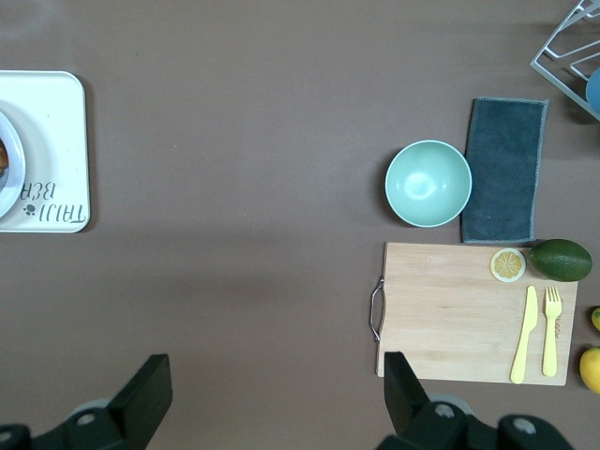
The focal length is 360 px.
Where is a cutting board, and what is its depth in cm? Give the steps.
Location: (453, 318)
Opposite edges: (384, 308), (572, 319)
Apparent size = sqrt((572 - 384)**2 + (319 - 308)**2) = 188 px
Physical size ~ 32.2 cm
Depth = focal length * physical size / apparent size = 360 * 32.2 / 188 = 61.7 cm
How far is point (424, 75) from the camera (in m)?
0.59
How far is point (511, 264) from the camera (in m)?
0.60
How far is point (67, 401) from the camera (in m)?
0.65
